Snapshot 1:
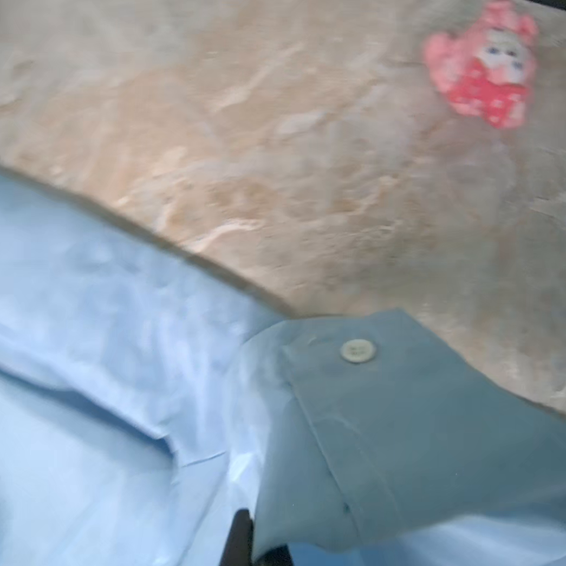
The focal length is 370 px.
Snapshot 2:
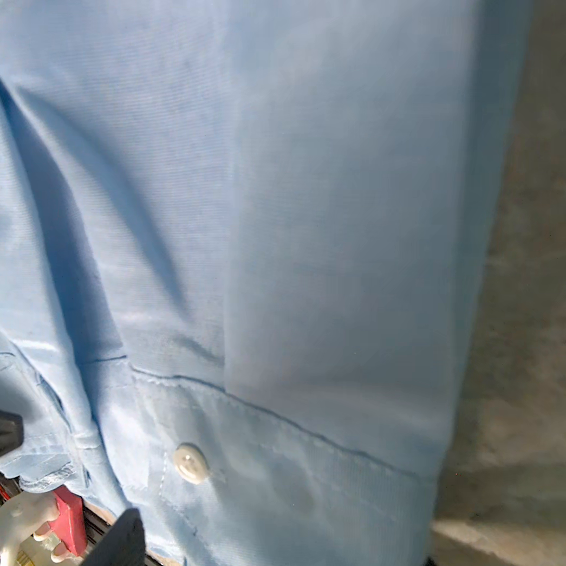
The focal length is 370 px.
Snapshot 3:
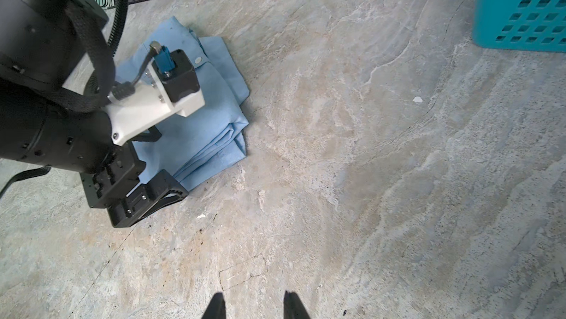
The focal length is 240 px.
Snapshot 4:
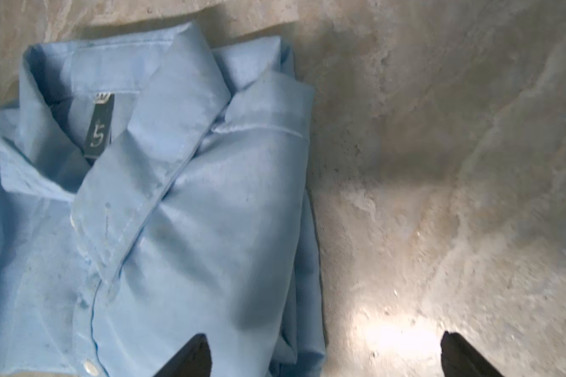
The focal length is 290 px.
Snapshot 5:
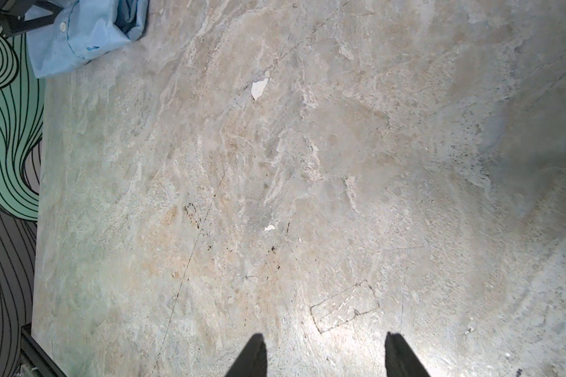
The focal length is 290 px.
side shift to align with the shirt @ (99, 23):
26 cm left
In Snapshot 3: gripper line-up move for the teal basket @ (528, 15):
23 cm right, then 11 cm up
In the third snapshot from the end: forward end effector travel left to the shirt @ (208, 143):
22 cm
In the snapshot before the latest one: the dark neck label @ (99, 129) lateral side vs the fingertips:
left
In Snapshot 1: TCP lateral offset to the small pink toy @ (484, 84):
13 cm right
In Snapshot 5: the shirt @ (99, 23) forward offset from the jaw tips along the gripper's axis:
32 cm
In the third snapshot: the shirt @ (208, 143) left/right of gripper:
left
